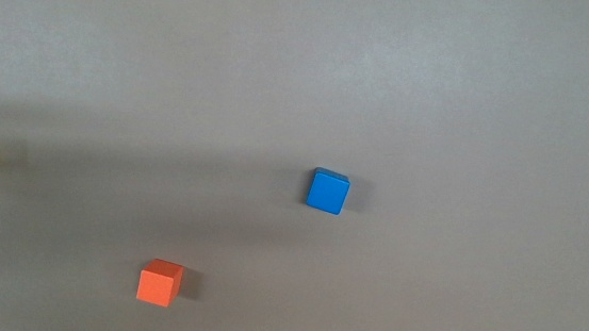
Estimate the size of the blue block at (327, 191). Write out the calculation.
Physical size ≈ 5.5 cm
Edge pixels: (322, 210), (334, 172)
Size in pixels = sqrt((334 - 322)^2 + (210 - 172)^2) = 40 px
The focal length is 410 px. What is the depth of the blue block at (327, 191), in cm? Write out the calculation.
Depth = focal length * physical size / size in pixels = 410 * 5.5 / 40 = 56.4 cm
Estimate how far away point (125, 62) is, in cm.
58.7
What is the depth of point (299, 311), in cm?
67.1
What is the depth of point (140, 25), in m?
0.574
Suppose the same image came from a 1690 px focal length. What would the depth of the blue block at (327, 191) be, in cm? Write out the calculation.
Depth = focal length * physical size / size in pixels = 1690 * 5.5 / 40 = 232.4 cm
